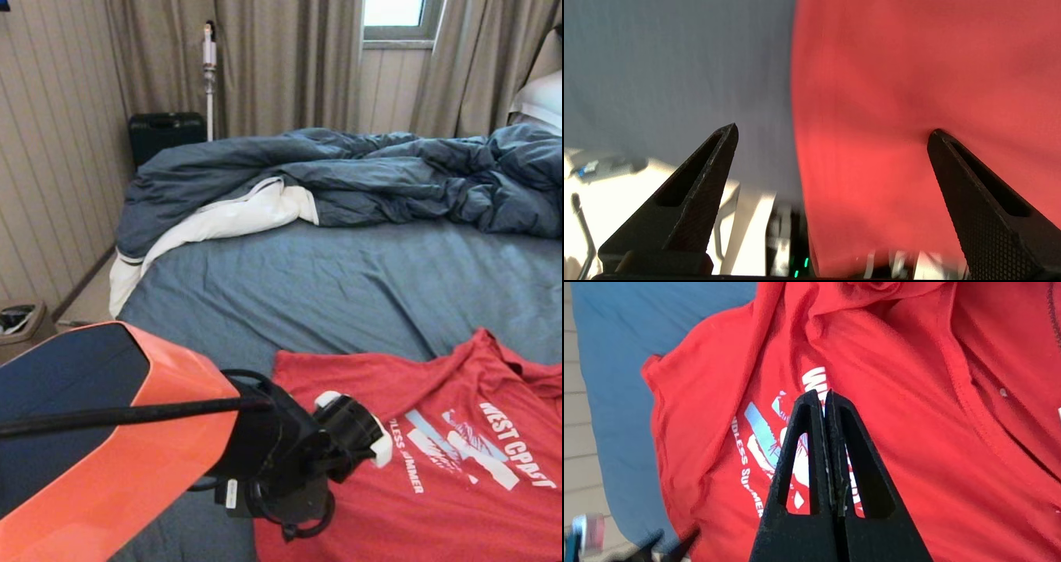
Q1. I want to know how far the point at x=1022, y=371 is from the camera. Answer in cm. A rough figure will do. Reply in plain English.
A1. That's 24 cm.

Q2. What's the distance from my viewpoint to the shirt located at x=938, y=436 (cm)? A rough figure will do. Reply in plain English.
A2. The shirt located at x=938, y=436 sits about 27 cm away.

Q3. What's the z-distance of the point at x=950, y=459 from the camera (cm)? A rough figure will do. Reply in plain English.
A3. About 27 cm from the camera.

Q4. In this picture, how far from the camera is the point at x=692, y=523 (cm)? A rough figure will do. Reply in plain English.
A4. 53 cm or so.

Q5. Given the point at x=874, y=378 and the point at x=623, y=450, return the one closer to the camera. Reply in plain English.
A5. Going with the point at x=874, y=378.

